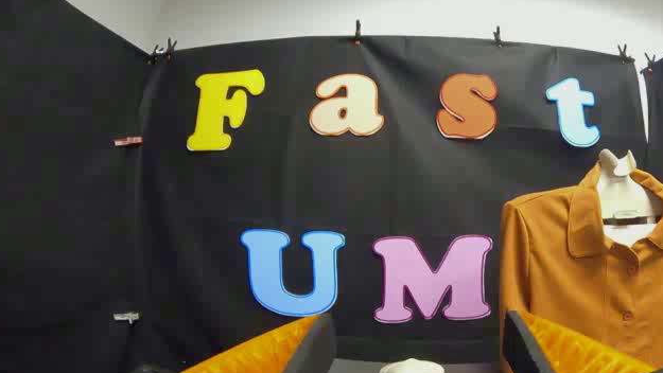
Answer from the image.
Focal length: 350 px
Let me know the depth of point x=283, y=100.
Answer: 112.2 centimetres
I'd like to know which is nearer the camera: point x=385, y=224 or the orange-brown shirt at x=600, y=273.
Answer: The orange-brown shirt at x=600, y=273
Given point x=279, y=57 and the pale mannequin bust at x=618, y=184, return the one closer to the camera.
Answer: The pale mannequin bust at x=618, y=184
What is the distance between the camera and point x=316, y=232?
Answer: 103.9 centimetres
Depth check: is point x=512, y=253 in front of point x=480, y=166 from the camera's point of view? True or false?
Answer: True
